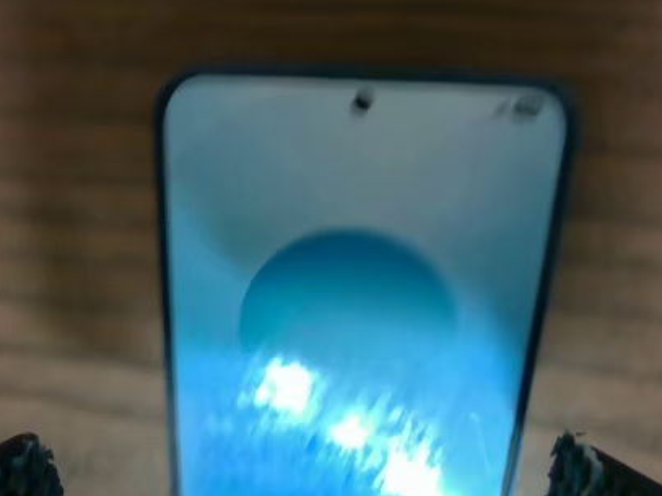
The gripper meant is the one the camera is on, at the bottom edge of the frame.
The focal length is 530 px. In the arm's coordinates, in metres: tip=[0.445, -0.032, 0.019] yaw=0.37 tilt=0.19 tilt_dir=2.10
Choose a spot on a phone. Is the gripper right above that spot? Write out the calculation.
Phone: pixel (361, 199)
Spot straight below the gripper: (303, 439)
Gap right in the image ≈ 0.010 m
Gap up in the image ≈ 0.049 m
Image right, in the arm's axes = (cos(yaw), sin(yaw)) = (cos(0.37), sin(0.37)) = (0.932, 0.362)
Image up, in the arm's axes = (-sin(yaw), cos(yaw)) = (-0.362, 0.932)
Move = gap right × image right + gap up × image up = 0.010 × (0.932, 0.362) + 0.049 × (-0.362, 0.932) = (-0.008, 0.049) m
Goal = tip + move = (0.445, -0.032) + (-0.008, 0.049) = (0.437, 0.017) m
Length of the move = √((-0.008)² + 0.049²) = 0.050 m
Lined up (within 0.02 m)? 0.050 ≥ 0.02, so no
